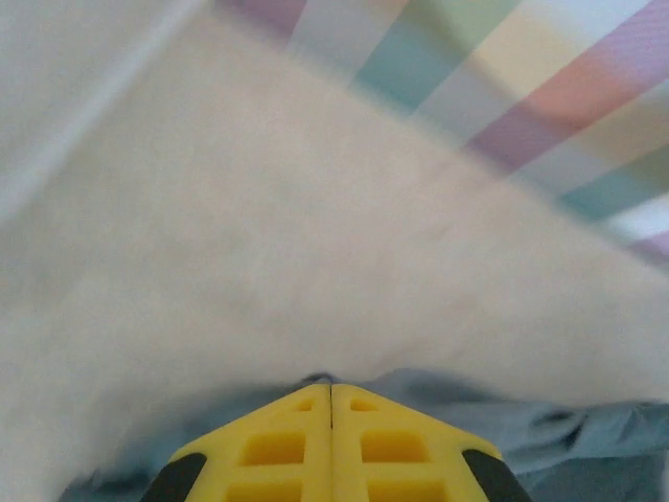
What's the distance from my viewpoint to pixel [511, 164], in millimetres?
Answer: Pixel [511, 164] sits about 562 millimetres away.
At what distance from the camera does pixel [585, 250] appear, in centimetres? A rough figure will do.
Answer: Somewhere near 58 centimetres.
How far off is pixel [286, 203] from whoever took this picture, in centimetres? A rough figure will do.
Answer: Around 39 centimetres.
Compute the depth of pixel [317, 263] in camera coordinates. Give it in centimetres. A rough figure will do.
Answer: Estimated at 39 centimetres.
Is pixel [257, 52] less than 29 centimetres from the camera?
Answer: no
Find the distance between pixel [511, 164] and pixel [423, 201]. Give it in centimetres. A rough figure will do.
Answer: The distance is about 18 centimetres.
